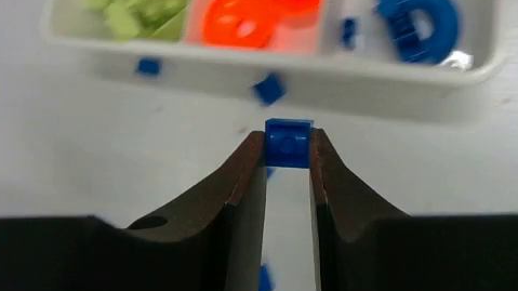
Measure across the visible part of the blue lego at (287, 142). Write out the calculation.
True size ~ 1.5 cm
Opposite edges: (286, 167), (288, 119)
Size in the image = sqrt((288 - 286)**2 + (167 - 119)**2) = 48 px
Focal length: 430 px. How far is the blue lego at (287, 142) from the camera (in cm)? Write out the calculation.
Depth = focal length * true size / size in the image = 430 * 1.5 / 48 = 13.4 cm
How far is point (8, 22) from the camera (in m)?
0.382
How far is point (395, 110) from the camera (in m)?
0.251
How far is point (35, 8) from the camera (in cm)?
37.3
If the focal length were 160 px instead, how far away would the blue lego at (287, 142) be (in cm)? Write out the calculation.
Depth = focal length * true size / size in the image = 160 * 1.5 / 48 = 5.0 cm
